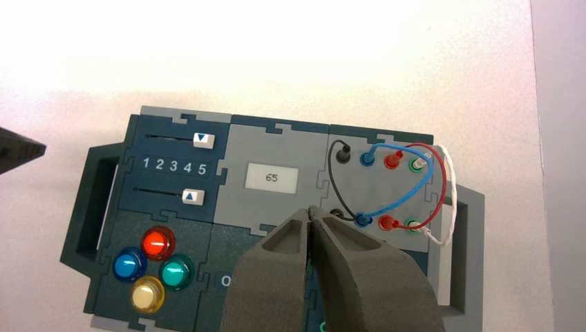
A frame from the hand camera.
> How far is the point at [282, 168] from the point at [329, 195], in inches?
2.0
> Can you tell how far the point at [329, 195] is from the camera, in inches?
10.6
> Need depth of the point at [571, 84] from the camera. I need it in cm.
32.2
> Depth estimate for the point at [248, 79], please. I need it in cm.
40.2
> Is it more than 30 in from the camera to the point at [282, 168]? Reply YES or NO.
NO
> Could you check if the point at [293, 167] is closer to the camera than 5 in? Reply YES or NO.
NO
